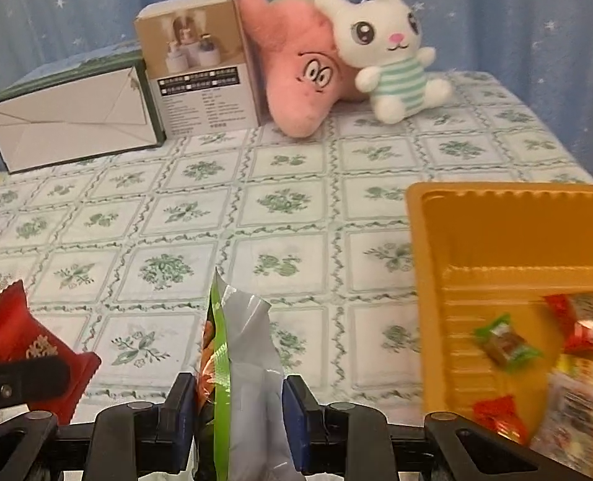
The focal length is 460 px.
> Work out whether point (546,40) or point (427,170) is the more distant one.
point (546,40)
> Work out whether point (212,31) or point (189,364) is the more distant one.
point (212,31)
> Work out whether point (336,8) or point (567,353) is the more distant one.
point (336,8)
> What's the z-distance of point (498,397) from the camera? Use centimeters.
approx. 24.5 cm
